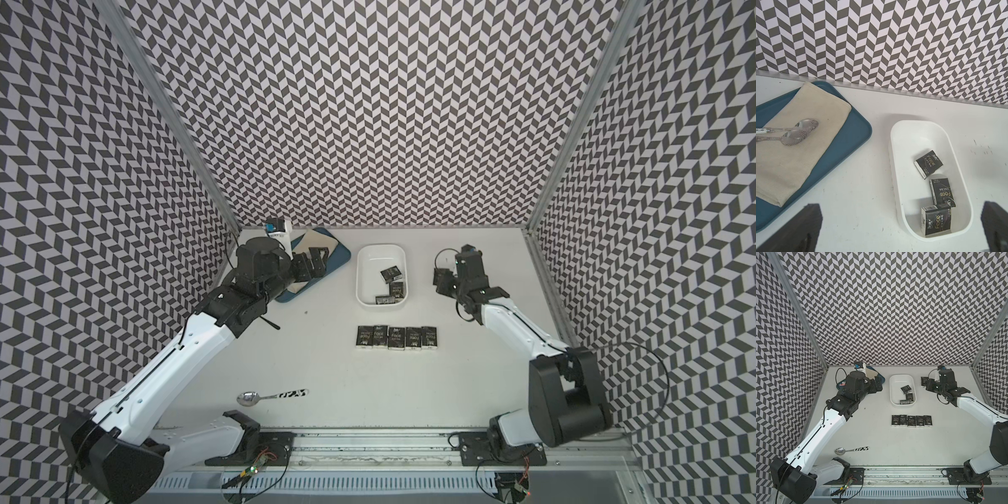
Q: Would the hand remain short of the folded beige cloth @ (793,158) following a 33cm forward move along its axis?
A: no
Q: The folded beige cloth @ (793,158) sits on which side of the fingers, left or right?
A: left
